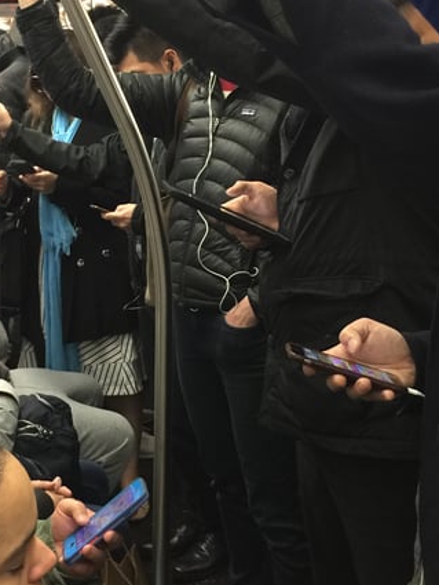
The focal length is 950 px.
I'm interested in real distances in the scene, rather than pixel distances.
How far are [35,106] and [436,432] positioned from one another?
3.11 m

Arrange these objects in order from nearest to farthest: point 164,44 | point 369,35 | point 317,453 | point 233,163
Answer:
point 369,35
point 317,453
point 233,163
point 164,44

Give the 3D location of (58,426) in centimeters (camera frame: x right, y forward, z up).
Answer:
(-42, 250, -35)

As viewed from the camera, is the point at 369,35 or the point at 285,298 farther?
the point at 285,298

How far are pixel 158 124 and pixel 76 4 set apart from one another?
3.30 ft

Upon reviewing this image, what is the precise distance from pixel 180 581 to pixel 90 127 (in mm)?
1604

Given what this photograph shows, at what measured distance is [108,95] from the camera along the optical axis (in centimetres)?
170

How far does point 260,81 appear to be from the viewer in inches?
57.2

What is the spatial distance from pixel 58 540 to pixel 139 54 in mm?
1963

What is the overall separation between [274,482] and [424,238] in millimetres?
971

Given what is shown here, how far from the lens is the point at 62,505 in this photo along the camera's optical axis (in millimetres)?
1877

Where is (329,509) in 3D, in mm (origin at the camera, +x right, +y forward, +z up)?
(215, 1887, -423)

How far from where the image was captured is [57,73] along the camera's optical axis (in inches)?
101

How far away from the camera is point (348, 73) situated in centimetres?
87

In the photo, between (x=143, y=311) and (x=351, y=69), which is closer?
(x=351, y=69)

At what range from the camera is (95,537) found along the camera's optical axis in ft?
5.28

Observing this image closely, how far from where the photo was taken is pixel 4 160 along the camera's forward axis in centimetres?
421

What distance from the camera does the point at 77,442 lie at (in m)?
2.54

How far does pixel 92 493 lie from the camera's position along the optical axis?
2757 millimetres

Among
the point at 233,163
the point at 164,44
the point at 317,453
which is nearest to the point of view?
the point at 317,453

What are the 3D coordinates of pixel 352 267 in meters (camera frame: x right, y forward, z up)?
(0.22, 1.58, 0.04)

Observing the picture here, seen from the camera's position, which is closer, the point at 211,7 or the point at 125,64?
the point at 211,7

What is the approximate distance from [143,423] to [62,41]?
1.82m
